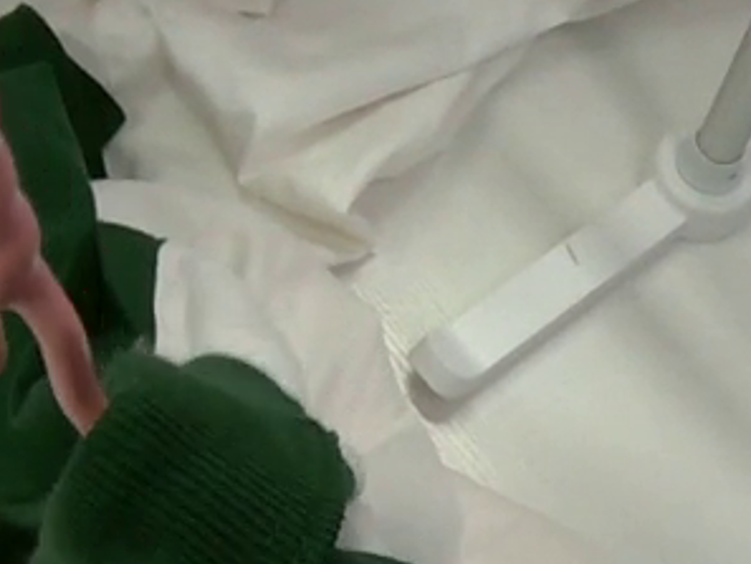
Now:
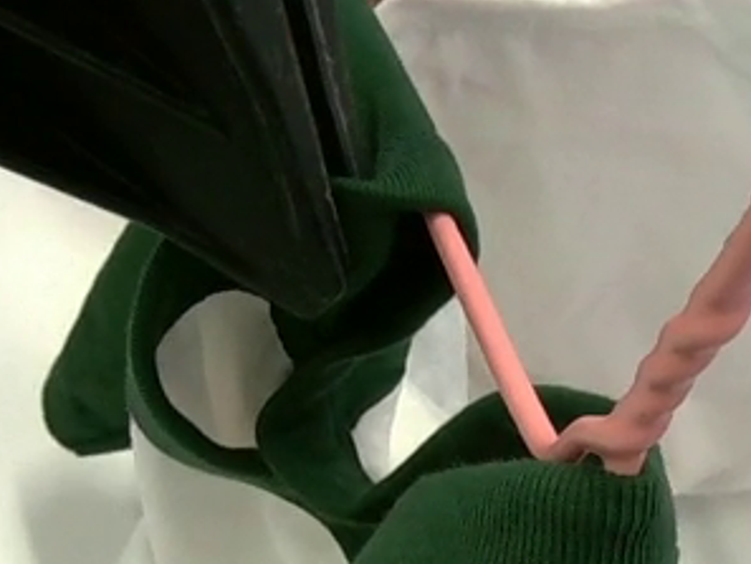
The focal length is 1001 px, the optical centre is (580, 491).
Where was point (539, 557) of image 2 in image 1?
moved
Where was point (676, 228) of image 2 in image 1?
out of view
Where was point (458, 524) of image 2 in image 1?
moved
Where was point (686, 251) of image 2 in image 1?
out of view
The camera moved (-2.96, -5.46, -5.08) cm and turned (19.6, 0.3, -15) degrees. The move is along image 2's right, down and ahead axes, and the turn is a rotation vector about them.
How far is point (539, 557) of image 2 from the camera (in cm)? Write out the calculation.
Same point in image 1: it moved, so can't triangulate
Depth by eye ≈ 11.0 cm
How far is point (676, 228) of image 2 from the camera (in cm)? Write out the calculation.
Same point in image 1: out of view, so can't triangulate
Depth by eye ≈ 45.7 cm
